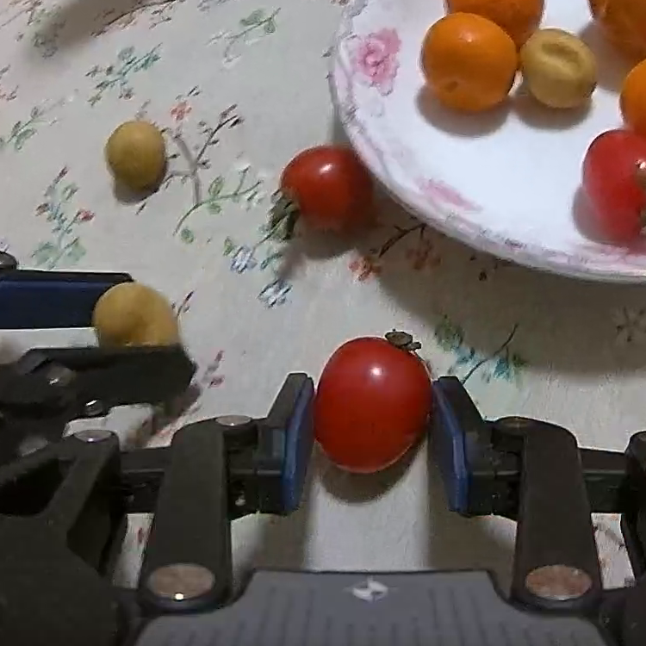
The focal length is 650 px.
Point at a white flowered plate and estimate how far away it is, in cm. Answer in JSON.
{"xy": [493, 178], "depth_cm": 19.4}
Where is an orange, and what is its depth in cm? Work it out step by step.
Location: (470, 58)
Edge pixels: (421, 47), (514, 78)
Size in pixels = √((514 - 421)² + (78 - 47)²) = 98 px
Physical size ≈ 3.1 cm
Depth = focal length × physical size / size in pixels = 650 × 3.1 / 98 = 20.6 cm
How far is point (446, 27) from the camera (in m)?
0.19
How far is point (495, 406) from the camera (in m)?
0.17
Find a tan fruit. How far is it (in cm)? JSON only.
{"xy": [556, 62], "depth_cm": 18.8}
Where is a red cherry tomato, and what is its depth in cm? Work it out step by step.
Location: (374, 384)
Edge pixels: (372, 338), (372, 471)
Size in pixels = 471 - 338 = 133 px
Physical size ≈ 3.0 cm
Depth = focal length × physical size / size in pixels = 650 × 3.0 / 133 = 14.7 cm
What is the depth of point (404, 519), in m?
0.16
